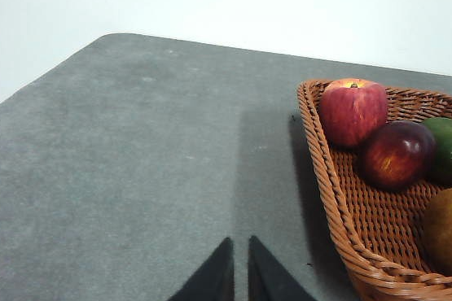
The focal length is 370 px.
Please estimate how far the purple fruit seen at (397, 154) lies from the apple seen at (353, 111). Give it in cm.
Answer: Approx. 6.6 centimeters
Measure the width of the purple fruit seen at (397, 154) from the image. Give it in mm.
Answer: Approx. 69 millimeters
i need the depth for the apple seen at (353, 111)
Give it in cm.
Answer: Approx. 36.1 centimeters
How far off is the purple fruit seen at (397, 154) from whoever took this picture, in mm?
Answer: Approx. 317 millimeters
